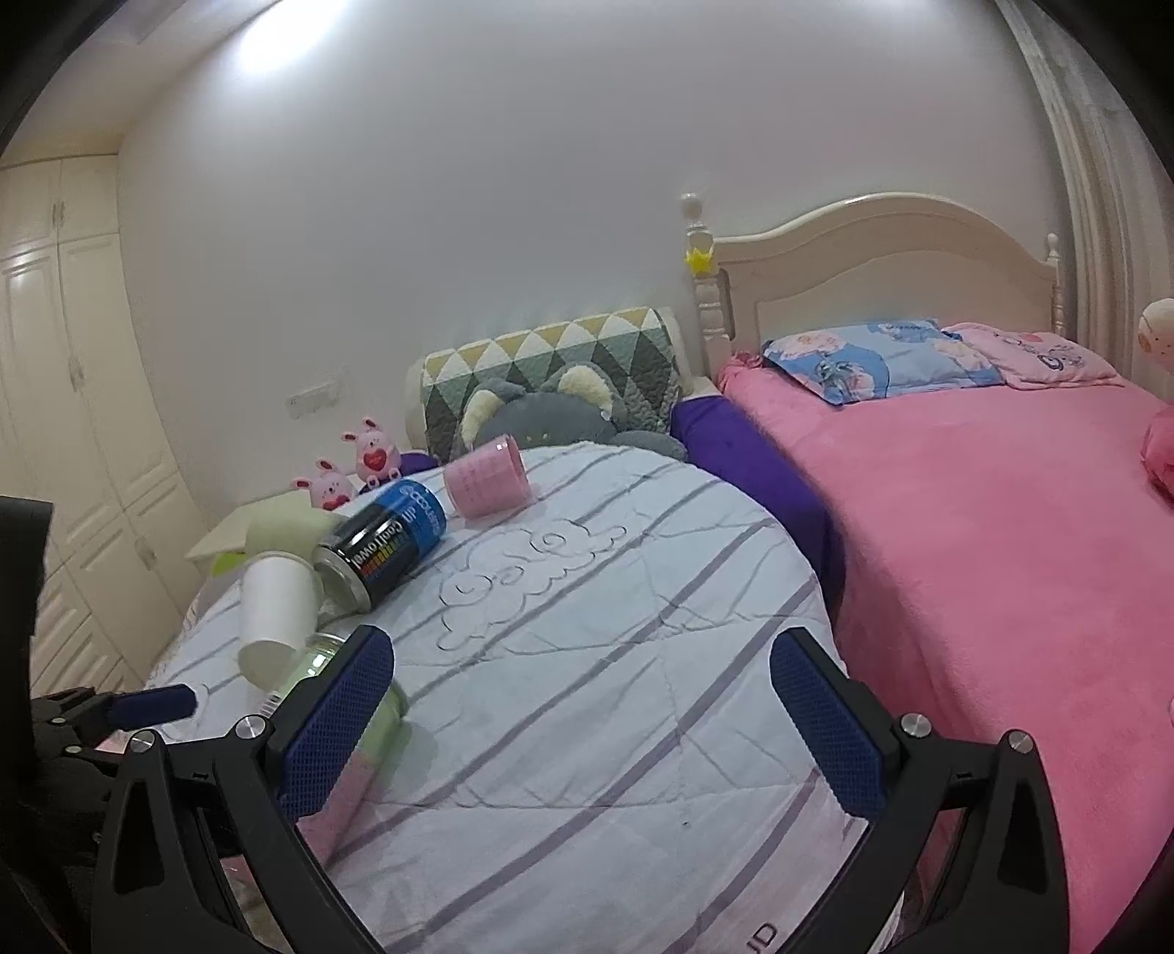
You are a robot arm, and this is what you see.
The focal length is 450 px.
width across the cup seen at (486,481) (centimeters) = 7.3
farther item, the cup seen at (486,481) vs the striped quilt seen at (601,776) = cup
